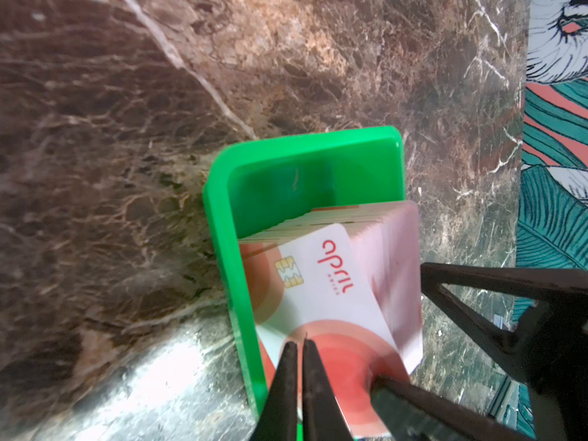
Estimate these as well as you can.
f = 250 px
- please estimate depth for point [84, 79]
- approx. 8 cm
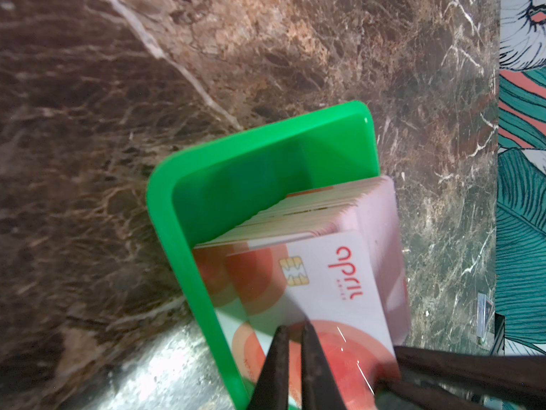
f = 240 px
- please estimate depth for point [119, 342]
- approx. 9 cm
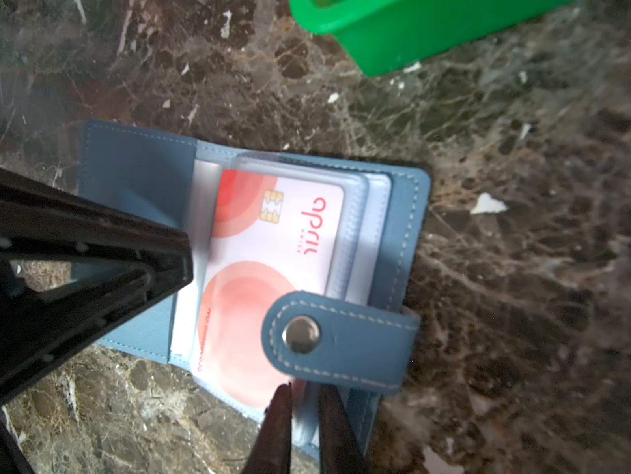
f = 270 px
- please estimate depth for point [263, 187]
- approx. 10 cm
